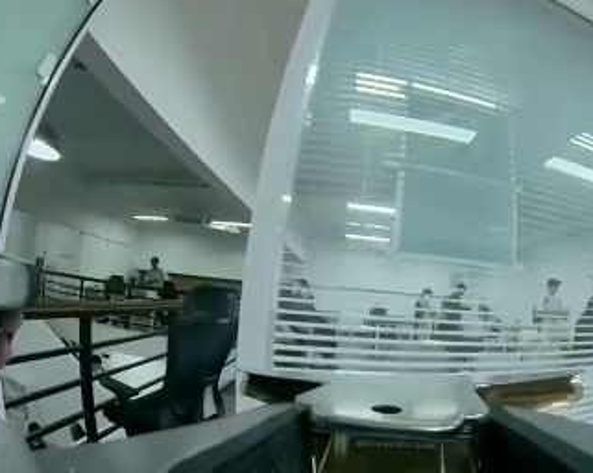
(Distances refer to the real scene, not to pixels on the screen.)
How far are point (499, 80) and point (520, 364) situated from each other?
0.78 metres

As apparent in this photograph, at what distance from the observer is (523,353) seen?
45.4 cm

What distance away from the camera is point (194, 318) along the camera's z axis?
128.8cm

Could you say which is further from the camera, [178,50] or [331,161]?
[178,50]

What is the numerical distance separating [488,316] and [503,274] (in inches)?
4.23

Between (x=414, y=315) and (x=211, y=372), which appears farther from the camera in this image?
(x=211, y=372)

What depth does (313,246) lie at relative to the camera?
57.8 cm

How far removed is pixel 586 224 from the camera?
48.0 cm

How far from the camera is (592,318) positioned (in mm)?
428

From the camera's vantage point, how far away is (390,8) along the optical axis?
691 mm

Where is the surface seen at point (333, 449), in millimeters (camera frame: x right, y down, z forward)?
(9, 78, 86)

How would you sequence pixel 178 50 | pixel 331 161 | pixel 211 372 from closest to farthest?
1. pixel 331 161
2. pixel 211 372
3. pixel 178 50

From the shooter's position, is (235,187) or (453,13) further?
(235,187)

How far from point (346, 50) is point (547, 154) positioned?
60.7 cm

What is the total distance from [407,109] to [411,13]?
0.37 m

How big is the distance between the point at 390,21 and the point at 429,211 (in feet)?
1.91

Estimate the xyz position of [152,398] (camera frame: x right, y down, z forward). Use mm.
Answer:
(-780, 777, 1306)

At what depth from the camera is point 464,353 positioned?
48.3cm

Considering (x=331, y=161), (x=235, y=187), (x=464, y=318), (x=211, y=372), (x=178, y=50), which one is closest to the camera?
(x=464, y=318)

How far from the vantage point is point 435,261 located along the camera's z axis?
1.771 feet

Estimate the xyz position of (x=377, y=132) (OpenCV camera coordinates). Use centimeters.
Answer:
(17.6, -24.5, 61.4)

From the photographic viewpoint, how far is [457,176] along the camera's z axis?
1.868 feet

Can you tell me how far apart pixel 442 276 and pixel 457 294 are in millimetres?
53
